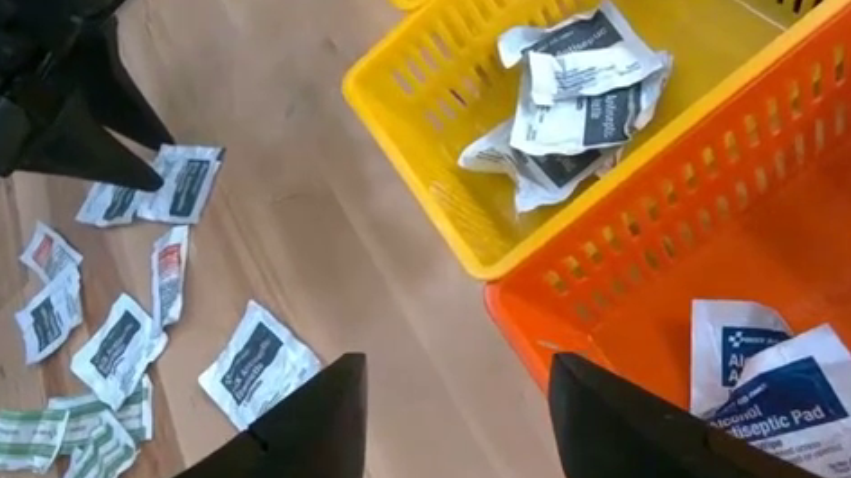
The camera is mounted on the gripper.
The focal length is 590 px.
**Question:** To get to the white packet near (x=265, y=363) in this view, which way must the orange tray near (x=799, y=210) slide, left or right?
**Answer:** left

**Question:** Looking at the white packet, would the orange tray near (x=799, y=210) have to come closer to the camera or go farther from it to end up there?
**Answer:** farther

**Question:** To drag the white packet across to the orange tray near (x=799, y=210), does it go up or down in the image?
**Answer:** up

